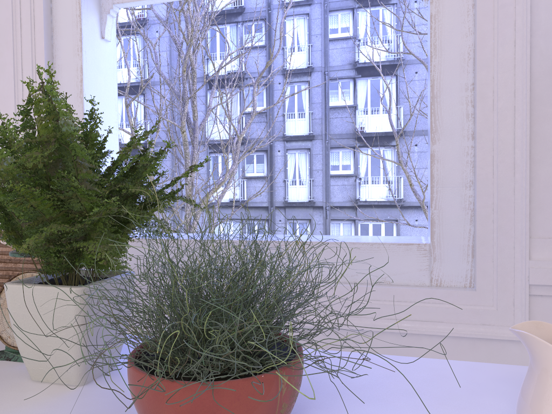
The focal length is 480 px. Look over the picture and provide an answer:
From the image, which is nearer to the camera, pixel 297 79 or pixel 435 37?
pixel 435 37

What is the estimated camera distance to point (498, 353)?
1144 millimetres

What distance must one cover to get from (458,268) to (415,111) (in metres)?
3.43

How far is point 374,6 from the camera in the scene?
175 inches

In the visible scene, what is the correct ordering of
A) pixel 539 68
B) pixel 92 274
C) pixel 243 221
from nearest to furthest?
pixel 92 274, pixel 539 68, pixel 243 221

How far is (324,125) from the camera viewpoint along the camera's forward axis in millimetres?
4599

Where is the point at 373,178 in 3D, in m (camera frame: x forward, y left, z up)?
(4.49, -0.92, 0.27)

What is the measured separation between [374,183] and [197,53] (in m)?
2.15

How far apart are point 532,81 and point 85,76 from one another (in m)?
1.25

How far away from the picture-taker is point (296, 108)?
467 cm

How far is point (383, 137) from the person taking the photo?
4.45 metres

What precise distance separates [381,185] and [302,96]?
1145 mm

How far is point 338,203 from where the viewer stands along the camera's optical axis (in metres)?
4.59

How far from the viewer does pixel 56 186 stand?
0.74 metres

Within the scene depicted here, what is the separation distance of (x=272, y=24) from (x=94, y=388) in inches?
175

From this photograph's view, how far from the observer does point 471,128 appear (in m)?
1.17

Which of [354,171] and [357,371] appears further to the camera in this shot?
[354,171]

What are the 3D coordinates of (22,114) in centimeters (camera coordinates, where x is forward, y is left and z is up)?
(68, 36, 13)

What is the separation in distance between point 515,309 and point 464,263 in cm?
15

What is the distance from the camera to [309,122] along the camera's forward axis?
15.2ft

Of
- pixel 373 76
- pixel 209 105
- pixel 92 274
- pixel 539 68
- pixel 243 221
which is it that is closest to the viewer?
pixel 92 274

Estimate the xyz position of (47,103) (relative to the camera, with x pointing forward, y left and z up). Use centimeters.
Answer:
(70, 33, 15)

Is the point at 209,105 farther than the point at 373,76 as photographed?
No
